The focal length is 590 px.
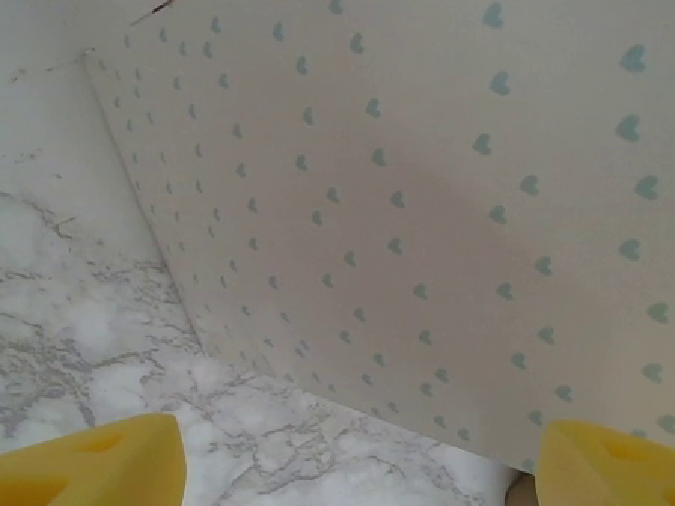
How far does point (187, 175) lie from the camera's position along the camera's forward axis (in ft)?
0.562

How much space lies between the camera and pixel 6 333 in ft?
0.578

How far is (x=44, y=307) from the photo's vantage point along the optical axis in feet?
0.600

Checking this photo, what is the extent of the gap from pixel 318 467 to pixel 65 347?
0.122 metres

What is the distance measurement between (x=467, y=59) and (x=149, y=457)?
77 mm

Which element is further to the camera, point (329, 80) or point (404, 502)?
point (404, 502)

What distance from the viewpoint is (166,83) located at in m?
0.160

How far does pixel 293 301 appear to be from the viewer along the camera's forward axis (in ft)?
0.527

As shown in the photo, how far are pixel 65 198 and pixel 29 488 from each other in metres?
0.132

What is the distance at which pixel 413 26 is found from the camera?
103 mm

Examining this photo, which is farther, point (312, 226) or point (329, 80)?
point (312, 226)

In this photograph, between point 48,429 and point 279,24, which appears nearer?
point 279,24

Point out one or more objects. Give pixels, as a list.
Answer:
- heart-dotted paper bag [510,161]

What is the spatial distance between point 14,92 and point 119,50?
3.6 centimetres

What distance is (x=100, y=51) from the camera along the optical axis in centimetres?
18.0

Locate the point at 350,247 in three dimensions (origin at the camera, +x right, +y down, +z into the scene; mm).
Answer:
(3, -1, 144)

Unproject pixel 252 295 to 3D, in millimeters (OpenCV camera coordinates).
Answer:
(-25, 13, 173)

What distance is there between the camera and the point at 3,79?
0.573ft
